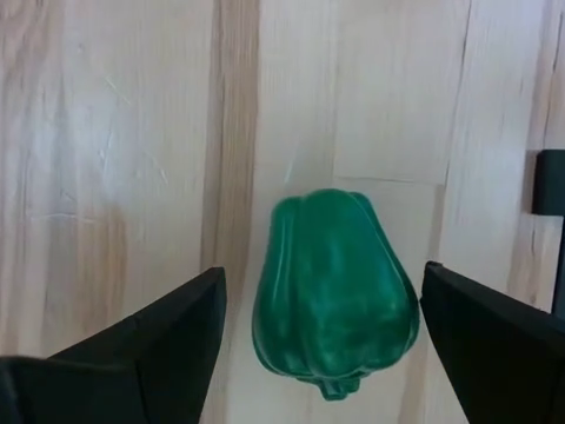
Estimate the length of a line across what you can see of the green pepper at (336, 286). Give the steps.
Physical span ≈ 4.4 cm
Edges: (252, 330), (395, 257)
Apparent span = √((395 − 252)² + (330 − 257)²) = 161 px
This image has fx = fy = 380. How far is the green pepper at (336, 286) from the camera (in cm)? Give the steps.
Distance = focal length × physical span ÷ apparent span = 380 × 4.4 ÷ 161 = 10.4 cm
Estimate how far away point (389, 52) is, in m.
0.13
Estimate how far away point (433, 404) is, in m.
0.15
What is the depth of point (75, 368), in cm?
4.5
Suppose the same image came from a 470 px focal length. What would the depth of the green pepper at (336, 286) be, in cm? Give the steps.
Distance = focal length × physical span ÷ apparent span = 470 × 4.4 ÷ 161 = 12.8 cm
